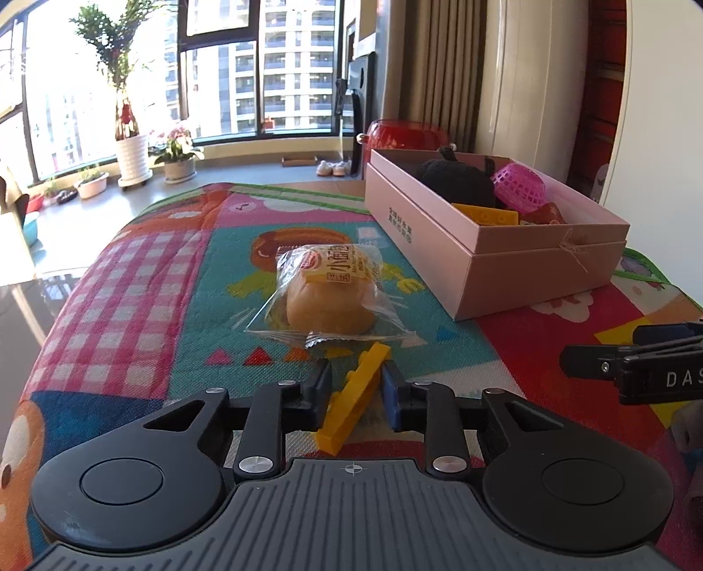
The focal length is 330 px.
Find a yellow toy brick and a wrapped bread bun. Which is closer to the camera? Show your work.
Yellow toy brick: pixel (351, 395), depth ≈ 13.6 cm
Wrapped bread bun: pixel (325, 294), depth ≈ 17.7 cm
Compare the depths: 13.6 < 17.7
Closer: yellow toy brick
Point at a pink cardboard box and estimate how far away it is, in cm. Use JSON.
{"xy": [540, 276], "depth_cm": 21.0}
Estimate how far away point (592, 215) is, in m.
0.263
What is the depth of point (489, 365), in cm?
18.0
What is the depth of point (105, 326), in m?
0.176
